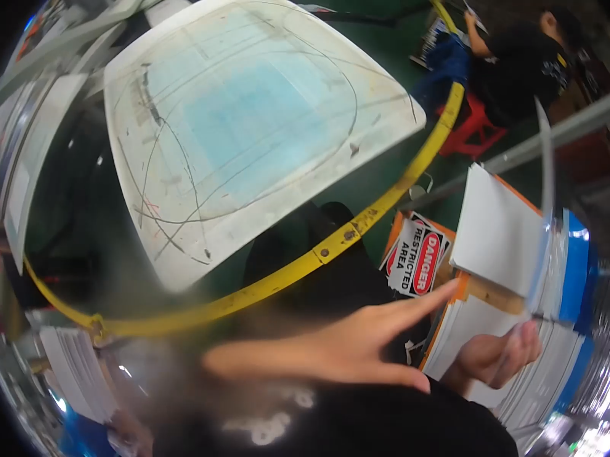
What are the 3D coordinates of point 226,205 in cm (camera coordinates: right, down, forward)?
(-12.8, -3.8, 36.3)

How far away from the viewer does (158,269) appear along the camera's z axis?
1.146ft

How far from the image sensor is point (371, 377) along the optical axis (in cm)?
15.0

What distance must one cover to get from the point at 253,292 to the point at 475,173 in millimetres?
593

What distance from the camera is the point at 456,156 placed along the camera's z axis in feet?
3.896

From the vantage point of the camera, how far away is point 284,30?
1.334 ft

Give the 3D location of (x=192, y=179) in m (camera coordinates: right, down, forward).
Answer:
(-0.196, -0.086, 0.368)

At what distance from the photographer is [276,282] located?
0.502 m

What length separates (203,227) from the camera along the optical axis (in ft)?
1.181

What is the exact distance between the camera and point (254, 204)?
0.362 m

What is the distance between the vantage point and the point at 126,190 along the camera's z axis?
0.369 m

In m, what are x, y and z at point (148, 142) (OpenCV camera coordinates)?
(-0.322, -0.176, 0.377)

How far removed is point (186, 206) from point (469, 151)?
1.500 meters

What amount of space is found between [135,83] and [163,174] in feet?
1.092

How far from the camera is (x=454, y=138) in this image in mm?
1074
